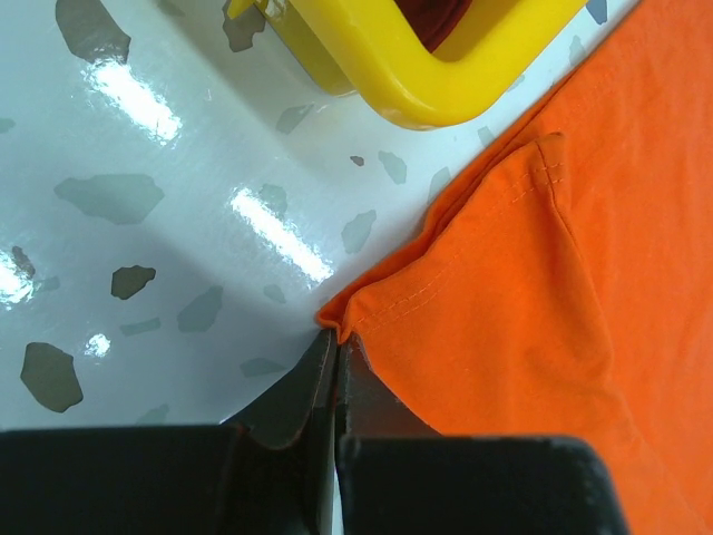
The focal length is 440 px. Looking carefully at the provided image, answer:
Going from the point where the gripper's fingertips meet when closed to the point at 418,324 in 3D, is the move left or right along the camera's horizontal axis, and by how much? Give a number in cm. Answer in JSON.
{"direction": "right", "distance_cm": 2.9}

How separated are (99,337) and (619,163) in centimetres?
21.9

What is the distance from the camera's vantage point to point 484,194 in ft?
0.54

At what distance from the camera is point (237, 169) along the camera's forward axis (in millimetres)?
130

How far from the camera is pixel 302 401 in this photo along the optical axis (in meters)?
0.09

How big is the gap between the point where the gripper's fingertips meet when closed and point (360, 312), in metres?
0.01

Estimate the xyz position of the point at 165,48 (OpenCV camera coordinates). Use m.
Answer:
(-0.054, -0.061, 0.117)

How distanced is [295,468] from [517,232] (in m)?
0.15

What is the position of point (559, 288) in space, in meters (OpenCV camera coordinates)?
(0.084, 0.007, 0.184)

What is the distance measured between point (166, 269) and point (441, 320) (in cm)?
9.9

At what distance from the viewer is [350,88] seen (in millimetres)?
126

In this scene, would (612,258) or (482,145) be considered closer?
(482,145)

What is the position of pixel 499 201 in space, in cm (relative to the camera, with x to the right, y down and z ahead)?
(5.3, -2.7, 17.0)

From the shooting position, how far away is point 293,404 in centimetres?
8.6

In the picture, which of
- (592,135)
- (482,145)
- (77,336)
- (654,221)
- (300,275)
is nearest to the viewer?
(77,336)

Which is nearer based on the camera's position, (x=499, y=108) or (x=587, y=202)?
(x=499, y=108)

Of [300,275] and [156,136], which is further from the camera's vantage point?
[300,275]

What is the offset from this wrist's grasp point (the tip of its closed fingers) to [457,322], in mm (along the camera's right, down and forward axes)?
(45, -4, 22)

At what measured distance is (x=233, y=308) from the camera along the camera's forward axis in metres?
0.14

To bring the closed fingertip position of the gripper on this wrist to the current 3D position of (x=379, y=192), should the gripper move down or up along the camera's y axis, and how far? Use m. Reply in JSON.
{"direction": "up", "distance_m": 0.052}

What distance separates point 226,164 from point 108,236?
1.51 inches

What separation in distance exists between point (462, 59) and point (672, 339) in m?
0.23

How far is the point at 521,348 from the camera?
7.34 inches

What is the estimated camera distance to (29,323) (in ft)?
0.37

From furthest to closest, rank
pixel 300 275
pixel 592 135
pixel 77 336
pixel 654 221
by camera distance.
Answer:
1. pixel 654 221
2. pixel 592 135
3. pixel 300 275
4. pixel 77 336

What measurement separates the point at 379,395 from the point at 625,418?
0.625 ft

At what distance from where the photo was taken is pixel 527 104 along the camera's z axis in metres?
0.17
